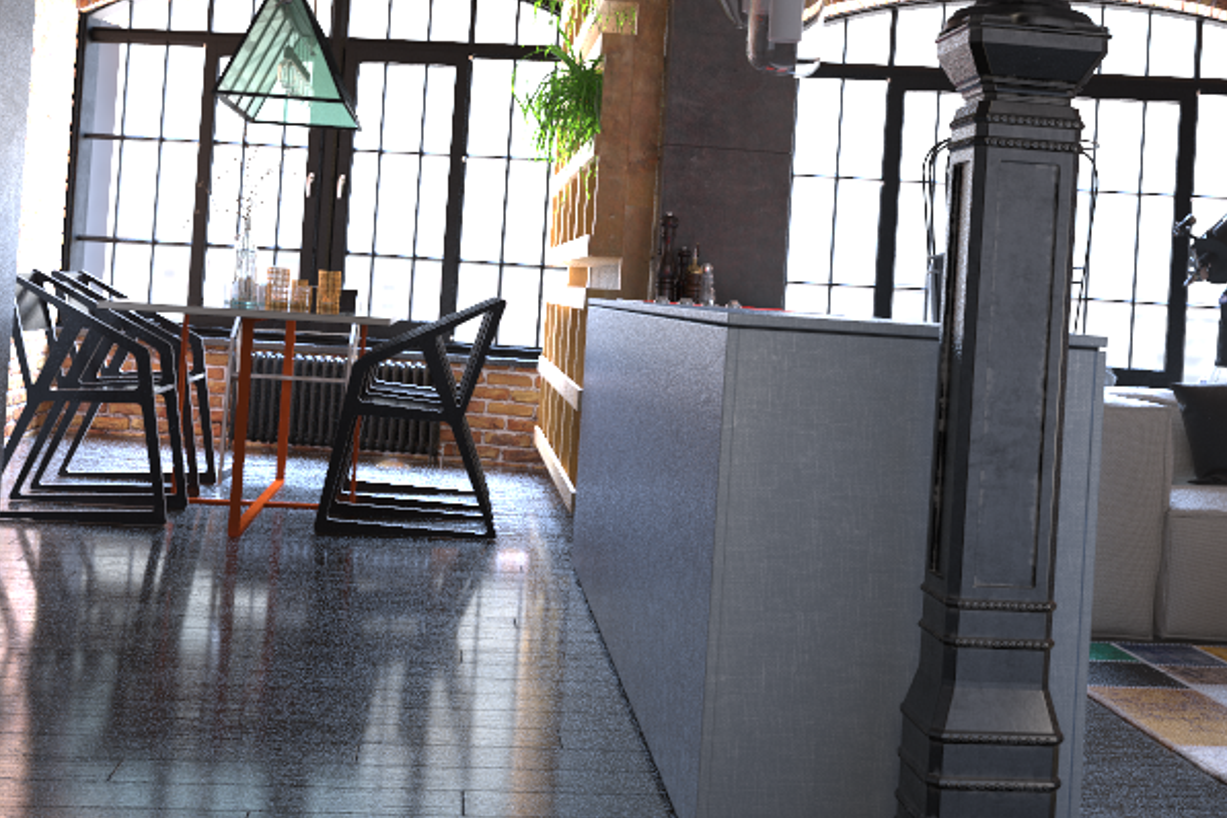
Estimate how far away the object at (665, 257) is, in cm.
560.2
